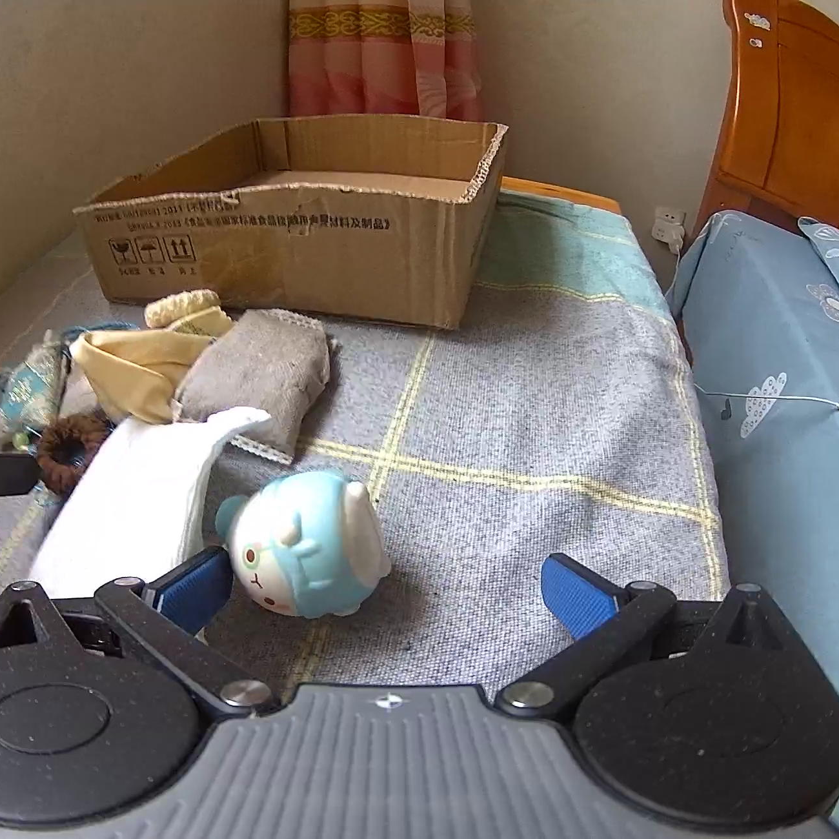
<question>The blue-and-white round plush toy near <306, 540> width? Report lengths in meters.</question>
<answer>0.039 meters</answer>
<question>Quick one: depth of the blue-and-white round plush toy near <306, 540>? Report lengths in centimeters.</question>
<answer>11.0 centimeters</answer>
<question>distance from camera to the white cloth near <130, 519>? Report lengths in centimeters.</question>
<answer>15.1 centimeters</answer>
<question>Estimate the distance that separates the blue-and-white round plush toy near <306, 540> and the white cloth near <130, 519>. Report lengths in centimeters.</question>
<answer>8.3 centimeters</answer>
